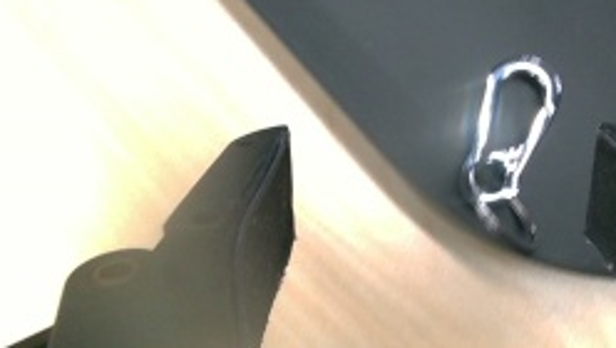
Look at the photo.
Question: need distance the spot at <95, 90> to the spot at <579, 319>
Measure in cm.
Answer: 17.0

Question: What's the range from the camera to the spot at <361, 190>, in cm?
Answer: 17.0

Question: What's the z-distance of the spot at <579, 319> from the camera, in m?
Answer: 0.154

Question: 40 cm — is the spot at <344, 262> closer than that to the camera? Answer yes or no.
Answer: Yes

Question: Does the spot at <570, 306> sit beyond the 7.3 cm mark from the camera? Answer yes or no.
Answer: Yes

